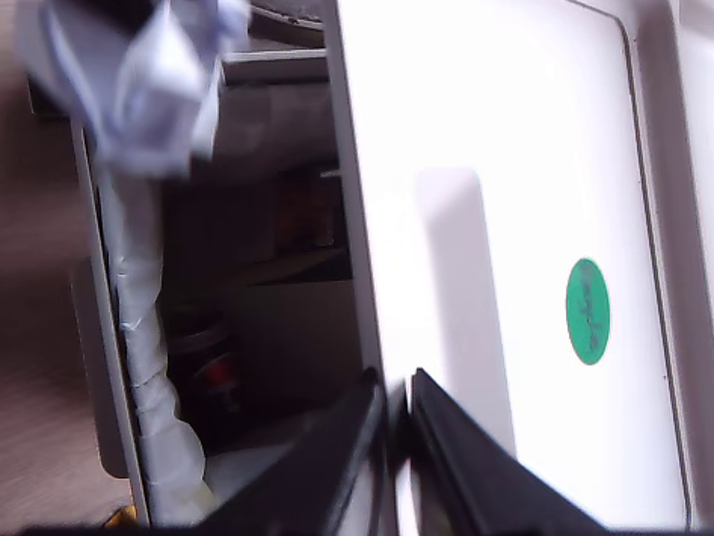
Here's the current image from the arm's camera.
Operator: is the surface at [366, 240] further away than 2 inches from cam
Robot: Yes
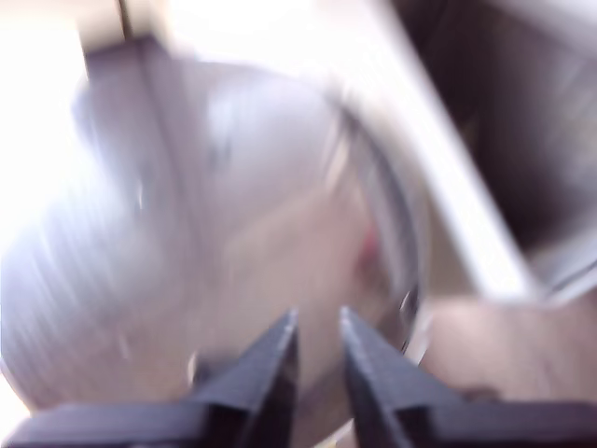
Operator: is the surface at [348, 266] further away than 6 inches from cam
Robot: Yes
